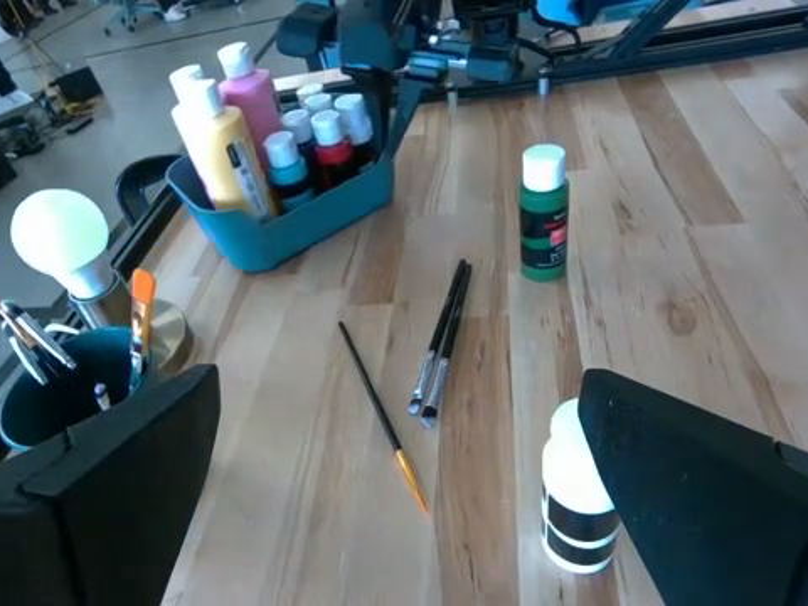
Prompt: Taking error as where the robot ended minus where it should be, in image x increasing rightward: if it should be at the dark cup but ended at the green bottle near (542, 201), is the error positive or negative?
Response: Positive

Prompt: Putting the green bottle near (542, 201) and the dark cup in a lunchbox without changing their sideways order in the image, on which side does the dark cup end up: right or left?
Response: Left

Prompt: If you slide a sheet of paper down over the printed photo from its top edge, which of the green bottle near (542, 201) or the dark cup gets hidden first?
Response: The green bottle

